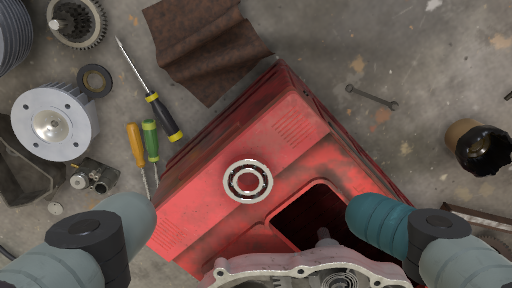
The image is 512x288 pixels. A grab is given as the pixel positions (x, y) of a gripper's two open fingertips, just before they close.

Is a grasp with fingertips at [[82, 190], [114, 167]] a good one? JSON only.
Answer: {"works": true}

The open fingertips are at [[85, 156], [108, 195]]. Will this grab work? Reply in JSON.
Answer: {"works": true}

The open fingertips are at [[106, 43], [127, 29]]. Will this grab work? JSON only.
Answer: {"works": false, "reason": "off_balance"}

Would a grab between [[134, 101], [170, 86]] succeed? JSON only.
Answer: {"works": true}

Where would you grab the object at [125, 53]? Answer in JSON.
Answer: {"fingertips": [[138, 94], [159, 83]]}

